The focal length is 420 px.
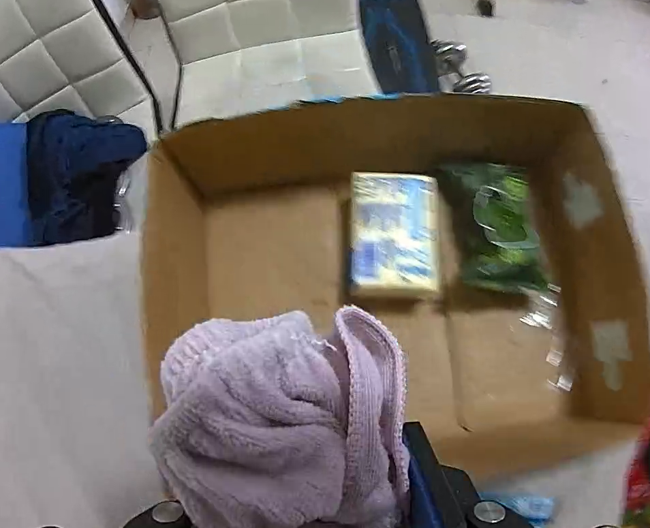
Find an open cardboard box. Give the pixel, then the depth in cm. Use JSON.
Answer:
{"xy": [179, 241], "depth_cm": 30.5}

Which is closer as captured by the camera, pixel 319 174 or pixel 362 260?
pixel 362 260

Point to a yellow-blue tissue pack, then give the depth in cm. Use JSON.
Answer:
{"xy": [392, 230], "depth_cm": 30.7}

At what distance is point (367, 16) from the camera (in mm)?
1160

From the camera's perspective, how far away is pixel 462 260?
1.092 ft

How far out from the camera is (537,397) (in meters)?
0.307

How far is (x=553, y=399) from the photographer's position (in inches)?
11.96

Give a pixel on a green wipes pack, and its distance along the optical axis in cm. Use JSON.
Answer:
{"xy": [499, 227], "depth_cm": 30.6}

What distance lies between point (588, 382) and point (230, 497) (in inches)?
12.96

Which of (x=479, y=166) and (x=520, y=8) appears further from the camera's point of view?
(x=520, y=8)

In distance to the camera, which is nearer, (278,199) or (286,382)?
(286,382)

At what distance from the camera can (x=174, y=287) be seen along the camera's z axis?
0.939 ft

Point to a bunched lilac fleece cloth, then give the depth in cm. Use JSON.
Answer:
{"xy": [280, 426], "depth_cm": 8.1}

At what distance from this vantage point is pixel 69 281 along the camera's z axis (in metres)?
0.360

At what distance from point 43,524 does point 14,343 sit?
18.8 cm

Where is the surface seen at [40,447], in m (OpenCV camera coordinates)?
(-0.281, 0.169, 0.311)

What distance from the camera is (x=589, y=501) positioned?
0.283 metres

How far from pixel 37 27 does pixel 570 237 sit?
865 mm

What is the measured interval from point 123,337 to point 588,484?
0.450 m

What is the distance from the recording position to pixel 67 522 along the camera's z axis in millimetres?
288

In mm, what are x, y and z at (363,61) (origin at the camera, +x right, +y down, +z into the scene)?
(78, -422, 797)
